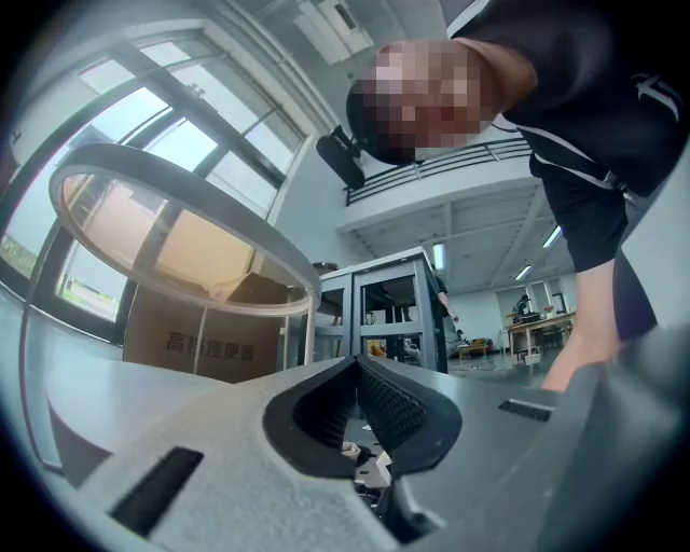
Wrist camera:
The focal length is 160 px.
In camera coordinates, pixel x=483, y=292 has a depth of 5.51m.
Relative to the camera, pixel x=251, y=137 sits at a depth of 1.82m.
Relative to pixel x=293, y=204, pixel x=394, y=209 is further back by 0.42m.
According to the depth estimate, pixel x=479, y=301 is 5.50m from the camera.
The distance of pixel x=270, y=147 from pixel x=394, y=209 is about 2.36m.
